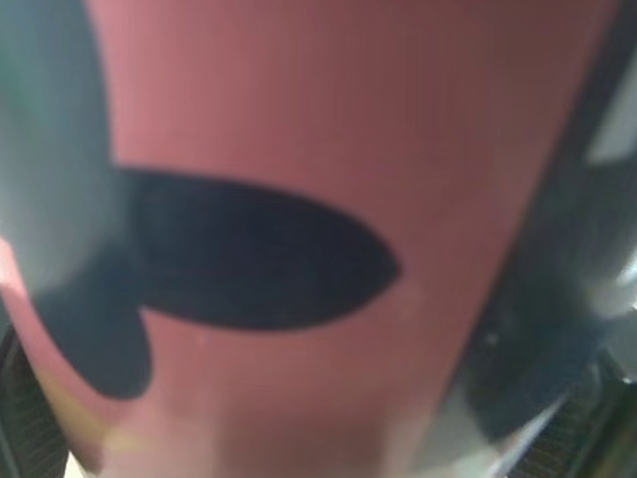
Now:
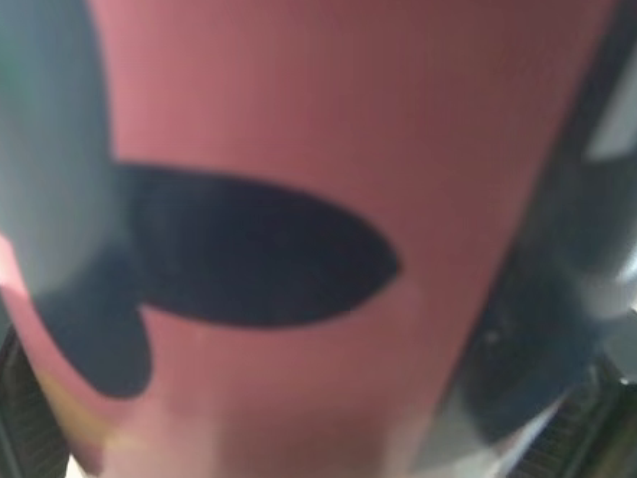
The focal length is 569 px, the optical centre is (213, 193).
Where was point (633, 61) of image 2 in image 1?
moved
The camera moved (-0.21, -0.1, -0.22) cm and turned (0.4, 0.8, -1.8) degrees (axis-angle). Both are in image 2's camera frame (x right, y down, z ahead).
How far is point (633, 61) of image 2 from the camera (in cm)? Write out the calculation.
In image 1: it moved, so can't triangulate
Estimated depth: about 5.0 cm
